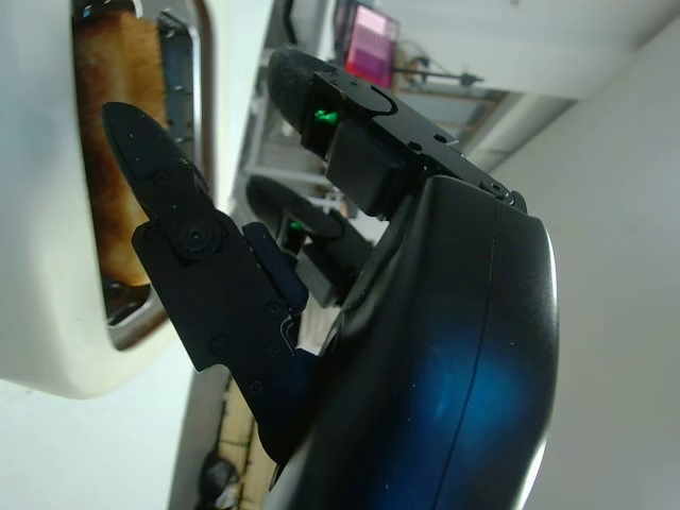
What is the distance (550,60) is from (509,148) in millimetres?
1372

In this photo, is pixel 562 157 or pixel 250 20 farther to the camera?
pixel 562 157

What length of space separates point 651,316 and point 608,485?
124.4 centimetres

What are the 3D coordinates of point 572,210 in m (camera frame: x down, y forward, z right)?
(-0.399, 3.179, 2.405)

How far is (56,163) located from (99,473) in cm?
45.0

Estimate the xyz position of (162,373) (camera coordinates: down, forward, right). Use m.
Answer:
(0.185, 0.482, -0.255)

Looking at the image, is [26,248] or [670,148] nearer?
[26,248]

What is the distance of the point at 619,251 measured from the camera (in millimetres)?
2625

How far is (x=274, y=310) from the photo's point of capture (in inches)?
2.86

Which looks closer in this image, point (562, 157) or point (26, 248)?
point (26, 248)

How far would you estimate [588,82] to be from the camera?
10.904 feet

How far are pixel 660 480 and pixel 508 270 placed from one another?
125.06 inches

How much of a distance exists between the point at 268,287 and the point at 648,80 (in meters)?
4.330

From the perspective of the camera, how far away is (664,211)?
240.6 centimetres

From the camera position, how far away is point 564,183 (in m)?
3.384

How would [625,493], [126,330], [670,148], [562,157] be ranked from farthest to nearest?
[562,157], [670,148], [625,493], [126,330]

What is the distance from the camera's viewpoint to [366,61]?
169.0 cm

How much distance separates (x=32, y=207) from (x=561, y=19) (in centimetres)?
412.4

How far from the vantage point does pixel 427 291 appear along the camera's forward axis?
57mm

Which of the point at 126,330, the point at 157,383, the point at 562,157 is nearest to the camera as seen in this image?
the point at 126,330

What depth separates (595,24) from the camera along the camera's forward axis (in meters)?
2.856

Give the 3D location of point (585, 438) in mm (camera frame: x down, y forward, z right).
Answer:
(1426, 2389, 1940)

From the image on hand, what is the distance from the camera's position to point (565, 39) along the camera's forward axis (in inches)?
118.52
